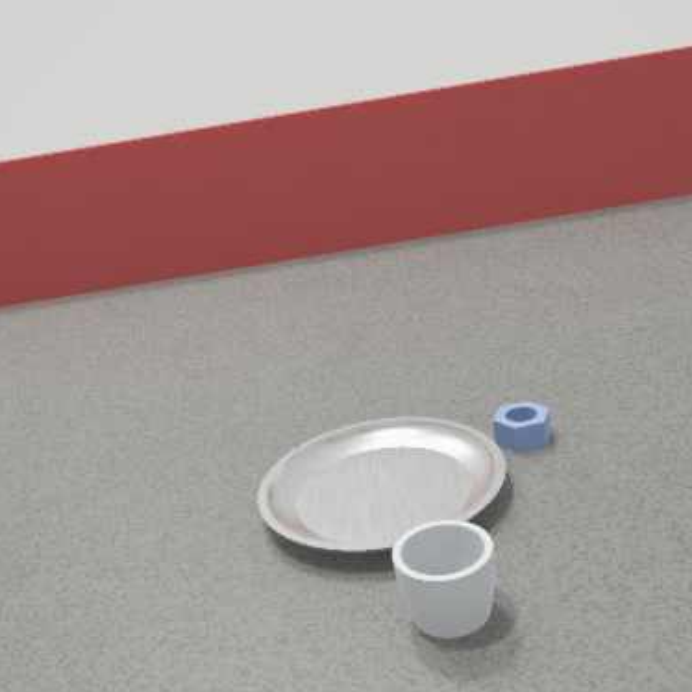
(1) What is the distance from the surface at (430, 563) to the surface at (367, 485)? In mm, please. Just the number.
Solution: 108
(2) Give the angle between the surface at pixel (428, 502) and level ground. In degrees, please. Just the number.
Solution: 0
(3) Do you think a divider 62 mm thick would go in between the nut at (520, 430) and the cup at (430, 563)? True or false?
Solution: True
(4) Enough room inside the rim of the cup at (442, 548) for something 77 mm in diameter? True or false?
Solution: False
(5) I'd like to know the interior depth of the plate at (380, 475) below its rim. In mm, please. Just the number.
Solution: 10
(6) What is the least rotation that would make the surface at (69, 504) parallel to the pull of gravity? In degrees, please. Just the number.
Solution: 90
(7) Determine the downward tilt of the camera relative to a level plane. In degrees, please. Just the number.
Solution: 21
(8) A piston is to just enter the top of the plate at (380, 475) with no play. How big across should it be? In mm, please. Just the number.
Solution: 138
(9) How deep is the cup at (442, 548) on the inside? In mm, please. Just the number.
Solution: 30
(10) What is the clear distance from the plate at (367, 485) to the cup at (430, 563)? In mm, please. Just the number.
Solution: 20
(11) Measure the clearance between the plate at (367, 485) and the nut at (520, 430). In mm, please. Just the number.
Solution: 11
